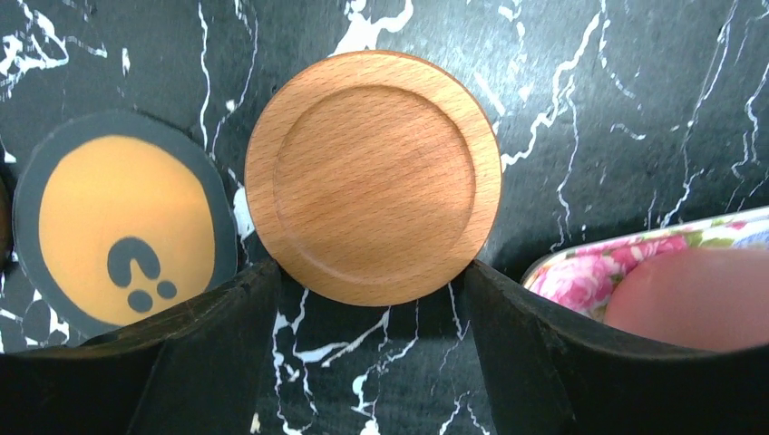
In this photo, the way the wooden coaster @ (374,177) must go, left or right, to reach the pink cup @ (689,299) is right.
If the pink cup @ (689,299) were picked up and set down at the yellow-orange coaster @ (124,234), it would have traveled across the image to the left.
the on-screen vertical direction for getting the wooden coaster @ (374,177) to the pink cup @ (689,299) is down
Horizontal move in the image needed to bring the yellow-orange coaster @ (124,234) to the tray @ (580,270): right.
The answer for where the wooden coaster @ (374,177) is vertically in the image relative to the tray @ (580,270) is up.
